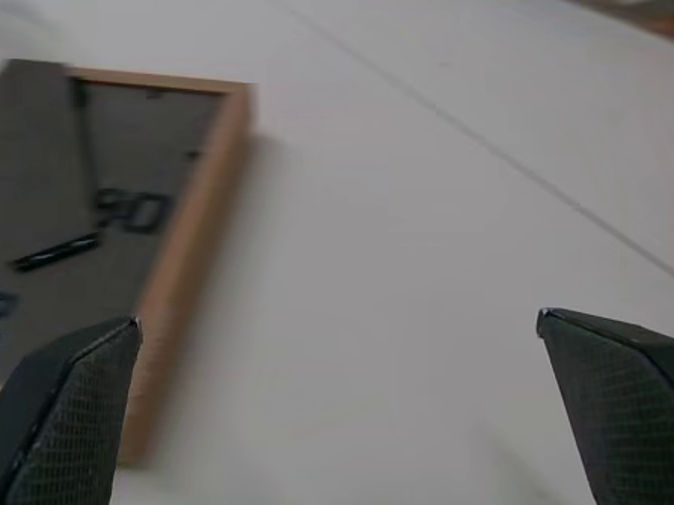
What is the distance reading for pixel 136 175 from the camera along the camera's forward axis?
222 mm

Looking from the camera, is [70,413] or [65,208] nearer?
[70,413]

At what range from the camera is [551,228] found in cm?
24.5

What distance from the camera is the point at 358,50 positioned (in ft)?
1.063

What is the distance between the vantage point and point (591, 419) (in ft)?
0.292

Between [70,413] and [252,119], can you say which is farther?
[252,119]

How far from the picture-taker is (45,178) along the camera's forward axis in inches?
8.61

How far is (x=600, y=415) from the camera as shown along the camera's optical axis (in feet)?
0.282

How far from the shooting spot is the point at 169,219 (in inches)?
8.15

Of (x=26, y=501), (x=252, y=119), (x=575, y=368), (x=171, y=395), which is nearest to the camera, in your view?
(x=26, y=501)

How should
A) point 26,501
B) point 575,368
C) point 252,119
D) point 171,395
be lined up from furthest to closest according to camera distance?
point 252,119 > point 171,395 > point 575,368 > point 26,501

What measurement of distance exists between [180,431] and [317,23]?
9.93 inches

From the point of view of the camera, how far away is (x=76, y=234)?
0.659 ft

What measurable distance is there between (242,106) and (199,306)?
0.096m

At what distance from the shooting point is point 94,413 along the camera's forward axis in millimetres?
75

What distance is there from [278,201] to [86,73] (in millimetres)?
113

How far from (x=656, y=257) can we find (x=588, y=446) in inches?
6.85

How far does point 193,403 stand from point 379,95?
0.183 meters

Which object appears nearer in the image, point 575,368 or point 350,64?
point 575,368

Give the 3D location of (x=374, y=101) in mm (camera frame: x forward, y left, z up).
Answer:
(293, -18, 73)

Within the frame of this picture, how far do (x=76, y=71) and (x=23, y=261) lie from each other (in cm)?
11.6

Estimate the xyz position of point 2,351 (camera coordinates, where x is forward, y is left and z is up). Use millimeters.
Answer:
(167, 100, -30)

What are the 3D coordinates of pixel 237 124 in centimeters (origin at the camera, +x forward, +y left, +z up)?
(24.7, 4.2, 5.3)
